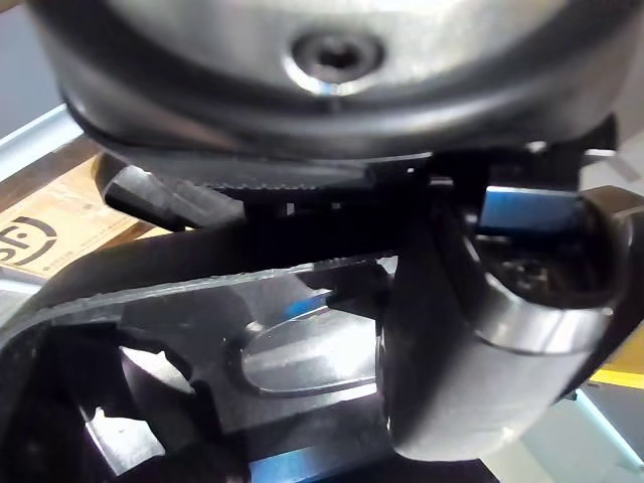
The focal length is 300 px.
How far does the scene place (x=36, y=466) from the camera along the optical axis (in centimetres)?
9.5

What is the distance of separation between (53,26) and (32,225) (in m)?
0.512

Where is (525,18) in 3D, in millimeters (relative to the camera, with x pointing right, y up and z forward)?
(22, 27, 34)

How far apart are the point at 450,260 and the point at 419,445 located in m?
0.045

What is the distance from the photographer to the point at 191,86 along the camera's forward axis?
0.140 feet

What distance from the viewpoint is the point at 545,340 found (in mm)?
42

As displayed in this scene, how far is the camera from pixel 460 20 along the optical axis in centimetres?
3.5

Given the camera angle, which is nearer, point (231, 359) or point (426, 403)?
point (426, 403)

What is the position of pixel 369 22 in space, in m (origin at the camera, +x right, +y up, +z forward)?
(0.004, 0.029, 0.037)

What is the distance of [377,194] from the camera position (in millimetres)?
81

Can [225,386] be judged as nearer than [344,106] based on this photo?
No

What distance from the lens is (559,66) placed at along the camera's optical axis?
0.125 feet

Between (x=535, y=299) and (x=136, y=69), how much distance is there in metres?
0.064

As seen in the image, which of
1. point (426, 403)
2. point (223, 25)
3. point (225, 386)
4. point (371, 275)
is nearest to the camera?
point (223, 25)

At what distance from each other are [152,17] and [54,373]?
127 millimetres

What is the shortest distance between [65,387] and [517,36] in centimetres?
16.6

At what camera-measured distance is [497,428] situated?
0.187 ft

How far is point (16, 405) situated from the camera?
0.088 meters

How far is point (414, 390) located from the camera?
0.205ft

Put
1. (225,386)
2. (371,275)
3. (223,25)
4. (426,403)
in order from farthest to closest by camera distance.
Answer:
(225,386) > (371,275) > (426,403) > (223,25)

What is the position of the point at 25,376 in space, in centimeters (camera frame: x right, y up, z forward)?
(-9.7, -3.7, 9.2)

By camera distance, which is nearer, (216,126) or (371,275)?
(216,126)

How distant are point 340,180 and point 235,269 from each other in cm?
4.3
